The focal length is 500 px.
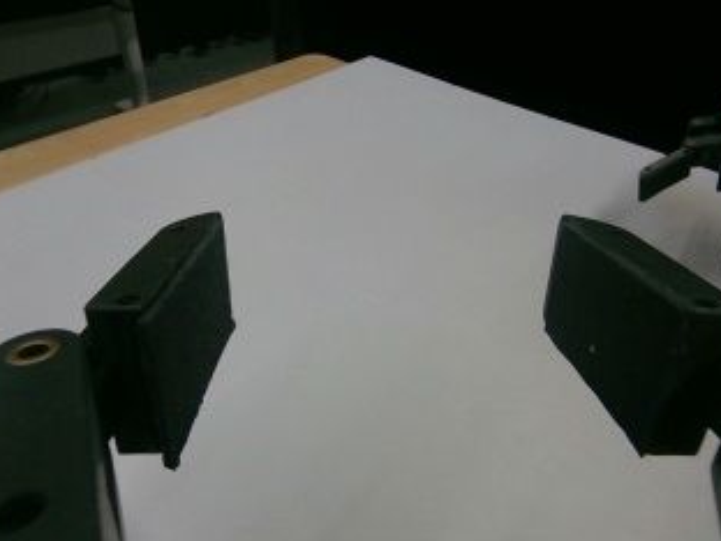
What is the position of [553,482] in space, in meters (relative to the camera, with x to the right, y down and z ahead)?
(0.092, 0.101, 0.240)

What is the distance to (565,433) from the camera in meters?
0.262

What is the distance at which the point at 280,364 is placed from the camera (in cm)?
28.1

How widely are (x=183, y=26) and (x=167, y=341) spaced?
2743mm

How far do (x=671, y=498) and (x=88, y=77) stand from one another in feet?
7.963

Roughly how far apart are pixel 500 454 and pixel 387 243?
17.3 centimetres

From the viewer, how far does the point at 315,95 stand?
0.565 m

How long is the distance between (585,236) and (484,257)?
0.276m

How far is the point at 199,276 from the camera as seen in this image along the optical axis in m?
0.091

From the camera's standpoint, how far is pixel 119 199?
0.383 metres

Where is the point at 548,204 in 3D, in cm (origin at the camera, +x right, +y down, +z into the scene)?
(16.1, -5.7, 43.2)

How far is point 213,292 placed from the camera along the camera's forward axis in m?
0.099

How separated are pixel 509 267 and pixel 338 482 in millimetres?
204

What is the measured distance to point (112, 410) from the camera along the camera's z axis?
0.075m

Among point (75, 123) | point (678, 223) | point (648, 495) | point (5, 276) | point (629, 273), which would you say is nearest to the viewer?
point (629, 273)

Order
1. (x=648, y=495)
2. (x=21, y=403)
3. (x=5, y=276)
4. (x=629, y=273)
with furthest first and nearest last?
(x=5, y=276)
(x=648, y=495)
(x=629, y=273)
(x=21, y=403)

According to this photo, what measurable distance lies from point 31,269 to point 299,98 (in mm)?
339

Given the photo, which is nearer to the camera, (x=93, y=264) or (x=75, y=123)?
(x=93, y=264)

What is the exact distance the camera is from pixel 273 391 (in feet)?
0.873

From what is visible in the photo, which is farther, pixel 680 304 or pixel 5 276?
pixel 5 276

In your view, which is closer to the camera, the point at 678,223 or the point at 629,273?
the point at 629,273

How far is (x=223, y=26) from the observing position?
2581 mm

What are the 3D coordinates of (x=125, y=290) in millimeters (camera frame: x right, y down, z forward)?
(-36, 3, 76)
